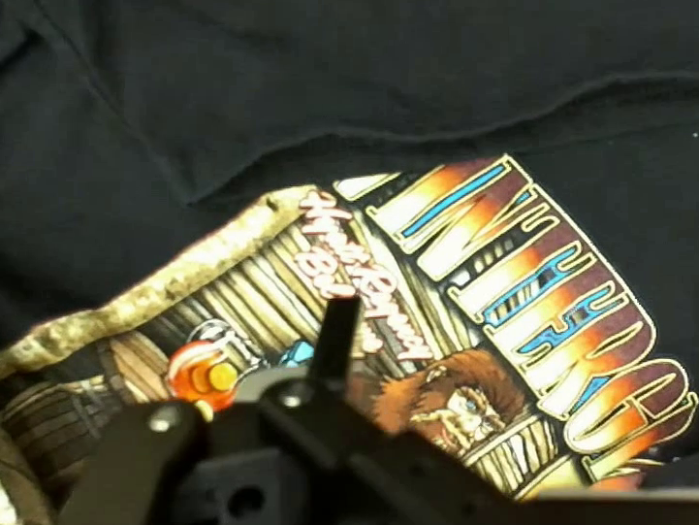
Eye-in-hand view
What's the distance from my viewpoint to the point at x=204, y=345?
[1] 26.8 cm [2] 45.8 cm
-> 1
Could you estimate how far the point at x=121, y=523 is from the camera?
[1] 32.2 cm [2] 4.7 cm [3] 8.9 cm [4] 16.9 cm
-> 3
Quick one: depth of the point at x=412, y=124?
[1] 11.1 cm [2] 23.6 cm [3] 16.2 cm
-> 2
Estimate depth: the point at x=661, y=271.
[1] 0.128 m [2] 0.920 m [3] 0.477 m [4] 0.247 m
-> 4
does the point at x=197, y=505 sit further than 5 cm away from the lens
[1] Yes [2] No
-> 1
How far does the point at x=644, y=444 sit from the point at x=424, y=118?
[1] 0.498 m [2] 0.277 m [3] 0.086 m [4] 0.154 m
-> 4
